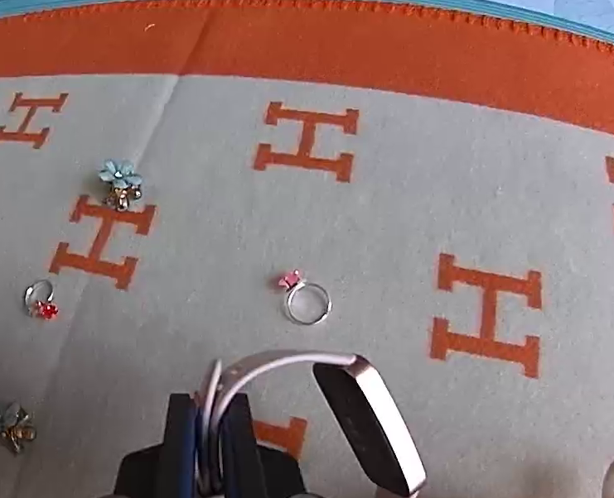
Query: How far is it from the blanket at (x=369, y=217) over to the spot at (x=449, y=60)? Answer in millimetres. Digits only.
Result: 112
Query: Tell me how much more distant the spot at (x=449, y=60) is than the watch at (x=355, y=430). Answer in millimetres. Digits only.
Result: 126
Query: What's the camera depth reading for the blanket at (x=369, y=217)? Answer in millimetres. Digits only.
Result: 217
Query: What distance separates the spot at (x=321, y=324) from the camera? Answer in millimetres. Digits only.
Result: 197
